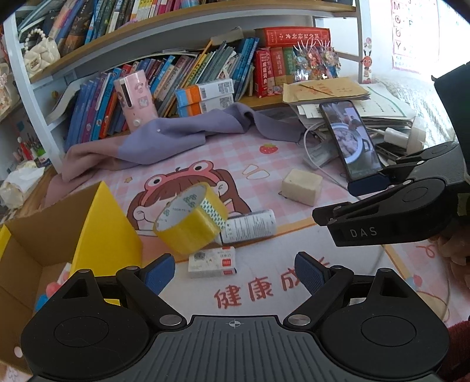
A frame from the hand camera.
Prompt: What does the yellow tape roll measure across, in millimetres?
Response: 85

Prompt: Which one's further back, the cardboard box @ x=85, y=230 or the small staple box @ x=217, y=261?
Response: small staple box

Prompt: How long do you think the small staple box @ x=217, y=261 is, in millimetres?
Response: 56

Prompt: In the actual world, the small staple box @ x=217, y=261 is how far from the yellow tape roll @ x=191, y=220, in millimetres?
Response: 57

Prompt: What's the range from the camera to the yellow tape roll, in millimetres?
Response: 233

